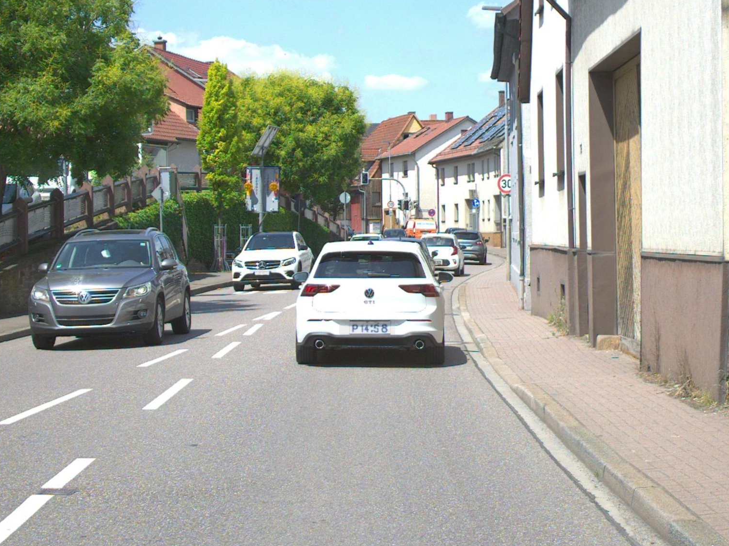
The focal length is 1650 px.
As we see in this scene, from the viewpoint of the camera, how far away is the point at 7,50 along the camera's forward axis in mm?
30898

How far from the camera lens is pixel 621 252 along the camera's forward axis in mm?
20272

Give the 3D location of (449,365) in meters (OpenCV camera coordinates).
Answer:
(0.96, 1.04, 18.71)

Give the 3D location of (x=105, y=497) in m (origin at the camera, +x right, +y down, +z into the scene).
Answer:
(-1.51, 1.30, 9.66)

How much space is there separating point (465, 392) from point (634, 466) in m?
5.87

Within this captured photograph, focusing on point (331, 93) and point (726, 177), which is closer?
point (726, 177)

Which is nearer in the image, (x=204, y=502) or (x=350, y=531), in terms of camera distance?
(x=350, y=531)

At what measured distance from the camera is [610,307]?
20305mm

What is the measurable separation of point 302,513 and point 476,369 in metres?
9.72

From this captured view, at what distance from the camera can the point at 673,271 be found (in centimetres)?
1519

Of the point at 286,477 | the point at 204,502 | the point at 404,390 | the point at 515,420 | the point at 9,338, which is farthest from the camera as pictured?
the point at 9,338

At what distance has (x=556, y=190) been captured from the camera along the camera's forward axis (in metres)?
28.0

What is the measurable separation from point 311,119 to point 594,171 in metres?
53.7

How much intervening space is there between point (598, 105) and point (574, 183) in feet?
12.2

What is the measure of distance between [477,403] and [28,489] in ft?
19.4

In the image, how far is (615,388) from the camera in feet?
49.2

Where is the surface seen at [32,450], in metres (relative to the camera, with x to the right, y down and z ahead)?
(-2.32, 1.24, 11.56)

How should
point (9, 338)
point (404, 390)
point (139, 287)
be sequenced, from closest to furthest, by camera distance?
point (404, 390) → point (139, 287) → point (9, 338)

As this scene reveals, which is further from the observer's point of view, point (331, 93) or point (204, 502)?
point (331, 93)

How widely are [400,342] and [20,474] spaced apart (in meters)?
8.36

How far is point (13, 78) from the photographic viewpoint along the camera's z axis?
102 ft

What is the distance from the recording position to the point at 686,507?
8.57 meters

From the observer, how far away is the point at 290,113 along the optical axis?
75407 millimetres
